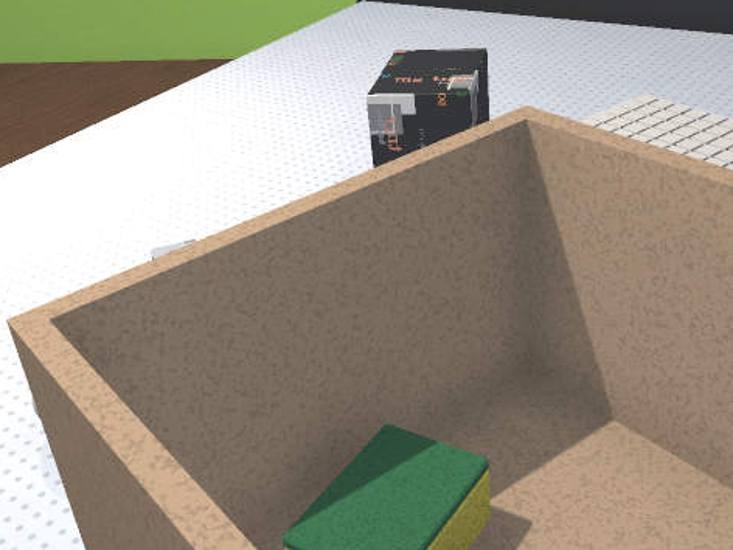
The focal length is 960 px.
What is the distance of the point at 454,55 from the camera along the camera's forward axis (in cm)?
67.6

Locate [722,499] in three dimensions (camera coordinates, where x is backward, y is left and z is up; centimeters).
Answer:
(-49.9, -18.1, -11.4)

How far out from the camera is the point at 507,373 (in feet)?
1.95

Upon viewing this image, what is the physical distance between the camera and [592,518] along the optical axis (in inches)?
19.53

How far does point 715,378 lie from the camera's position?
484mm

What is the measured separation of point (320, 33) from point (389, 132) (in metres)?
0.70

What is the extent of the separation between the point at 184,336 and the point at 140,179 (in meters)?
0.53

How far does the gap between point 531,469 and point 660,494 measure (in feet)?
0.22

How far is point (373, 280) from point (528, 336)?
140 millimetres

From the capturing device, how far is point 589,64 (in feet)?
3.55

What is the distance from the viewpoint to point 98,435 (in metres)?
0.33

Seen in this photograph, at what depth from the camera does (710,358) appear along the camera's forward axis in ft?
1.58

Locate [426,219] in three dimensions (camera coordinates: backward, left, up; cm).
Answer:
(-50.4, -3.1, 2.9)

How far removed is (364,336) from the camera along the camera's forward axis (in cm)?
50.7

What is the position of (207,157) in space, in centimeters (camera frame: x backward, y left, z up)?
(-96.7, 16.1, 11.8)

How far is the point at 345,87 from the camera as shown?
1.10 m

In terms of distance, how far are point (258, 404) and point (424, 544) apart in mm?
107

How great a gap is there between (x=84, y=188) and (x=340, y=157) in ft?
0.83
